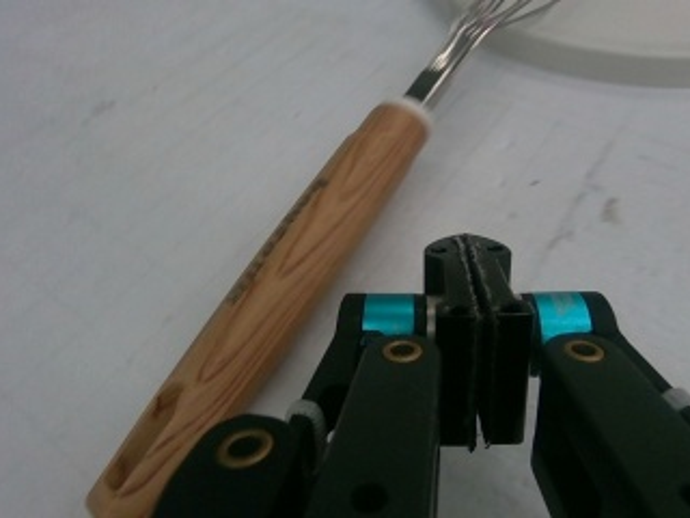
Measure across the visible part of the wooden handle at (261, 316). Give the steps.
True size ≈ 2.0 cm
Opposite edges: (228, 292), (291, 338)
Size in pixels = sqrt((291 - 228)^2 + (338 - 292)^2) = 78 px
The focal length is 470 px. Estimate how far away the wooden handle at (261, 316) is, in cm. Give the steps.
Depth = focal length * true size / size in pixels = 470 * 2.0 / 78 = 12.1 cm
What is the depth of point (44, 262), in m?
0.144
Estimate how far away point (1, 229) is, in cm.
15.2
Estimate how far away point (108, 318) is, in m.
0.130
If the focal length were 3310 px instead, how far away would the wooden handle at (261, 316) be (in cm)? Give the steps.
Depth = focal length * true size / size in pixels = 3310 * 2.0 / 78 = 84.9 cm
